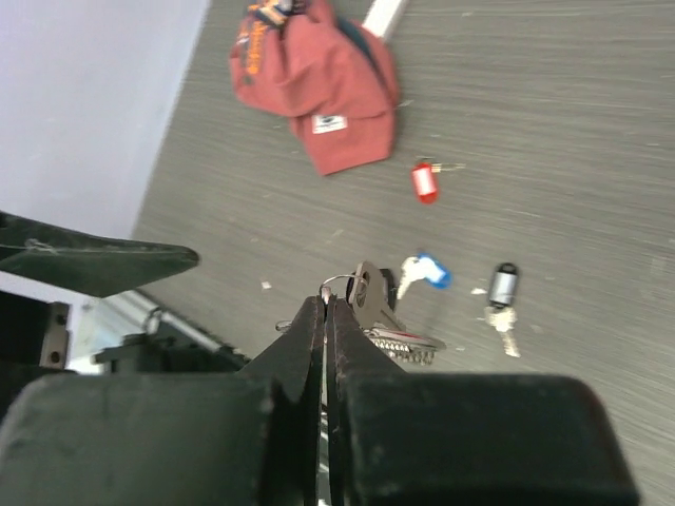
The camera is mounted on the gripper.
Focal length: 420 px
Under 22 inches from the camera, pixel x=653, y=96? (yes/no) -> yes
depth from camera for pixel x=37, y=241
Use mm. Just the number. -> 176
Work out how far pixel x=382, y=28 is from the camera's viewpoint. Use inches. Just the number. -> 20.0
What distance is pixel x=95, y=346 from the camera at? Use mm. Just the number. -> 738
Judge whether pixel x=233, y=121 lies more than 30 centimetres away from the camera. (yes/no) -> yes
